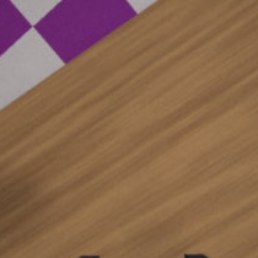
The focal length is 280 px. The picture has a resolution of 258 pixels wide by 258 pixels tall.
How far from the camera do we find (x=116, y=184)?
0.202 m

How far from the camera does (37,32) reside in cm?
19.4

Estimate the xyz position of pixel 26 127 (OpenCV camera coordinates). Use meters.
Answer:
(-0.071, -0.001, 0.199)

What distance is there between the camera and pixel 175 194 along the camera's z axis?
202 millimetres

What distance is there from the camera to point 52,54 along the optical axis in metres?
0.196

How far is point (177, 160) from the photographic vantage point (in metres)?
0.199

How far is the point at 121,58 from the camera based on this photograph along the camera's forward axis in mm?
193

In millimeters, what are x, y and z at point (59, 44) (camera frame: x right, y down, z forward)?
(-46, -56, 195)

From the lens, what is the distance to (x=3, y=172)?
0.203m

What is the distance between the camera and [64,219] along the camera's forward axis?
0.675 feet

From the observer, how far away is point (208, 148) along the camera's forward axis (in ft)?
0.647
